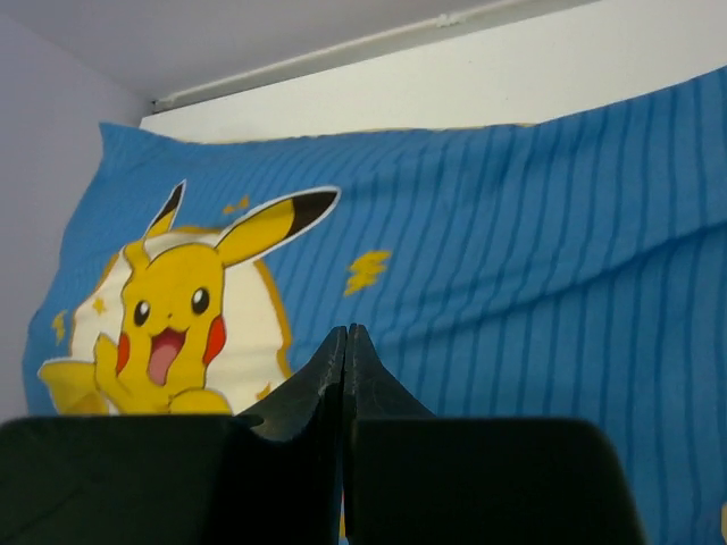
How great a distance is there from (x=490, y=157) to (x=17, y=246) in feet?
2.572

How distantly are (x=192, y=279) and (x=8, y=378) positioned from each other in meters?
0.641

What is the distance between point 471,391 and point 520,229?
0.082m

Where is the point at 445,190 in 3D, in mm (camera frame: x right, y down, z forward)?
(43, -46, 239)

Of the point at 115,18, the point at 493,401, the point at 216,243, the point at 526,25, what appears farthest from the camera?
the point at 115,18

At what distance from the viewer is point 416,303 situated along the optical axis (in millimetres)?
221

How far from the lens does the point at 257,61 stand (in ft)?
2.225

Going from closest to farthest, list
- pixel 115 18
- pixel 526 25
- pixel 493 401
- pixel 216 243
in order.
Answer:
pixel 493 401
pixel 216 243
pixel 526 25
pixel 115 18

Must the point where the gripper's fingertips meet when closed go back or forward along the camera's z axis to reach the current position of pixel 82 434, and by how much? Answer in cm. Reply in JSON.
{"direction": "back", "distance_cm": 11.6}

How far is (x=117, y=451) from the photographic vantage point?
33mm

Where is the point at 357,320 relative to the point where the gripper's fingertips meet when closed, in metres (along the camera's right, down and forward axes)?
(0.001, 0.004, 0.082)

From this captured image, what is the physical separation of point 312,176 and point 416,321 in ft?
0.399

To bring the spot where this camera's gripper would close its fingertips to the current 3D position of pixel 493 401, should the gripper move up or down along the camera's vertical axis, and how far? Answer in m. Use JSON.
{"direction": "down", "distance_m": 0.037}

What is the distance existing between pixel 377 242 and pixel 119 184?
0.317m

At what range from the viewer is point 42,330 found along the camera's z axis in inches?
16.00

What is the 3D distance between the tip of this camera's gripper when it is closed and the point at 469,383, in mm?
82

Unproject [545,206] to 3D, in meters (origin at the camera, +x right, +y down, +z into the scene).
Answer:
(0.090, -0.035, 0.224)

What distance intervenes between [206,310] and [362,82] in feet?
1.201

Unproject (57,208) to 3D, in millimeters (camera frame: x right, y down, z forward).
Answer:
(-522, -114, 752)

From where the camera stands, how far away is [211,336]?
28.1cm

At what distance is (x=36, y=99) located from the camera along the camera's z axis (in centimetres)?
71.5

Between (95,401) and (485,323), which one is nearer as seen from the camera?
(485,323)

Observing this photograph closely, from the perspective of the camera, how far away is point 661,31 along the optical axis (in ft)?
1.182

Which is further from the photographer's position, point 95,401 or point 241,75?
point 241,75

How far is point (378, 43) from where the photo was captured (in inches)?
21.29

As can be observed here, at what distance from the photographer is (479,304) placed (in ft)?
0.696

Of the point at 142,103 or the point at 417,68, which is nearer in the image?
the point at 417,68
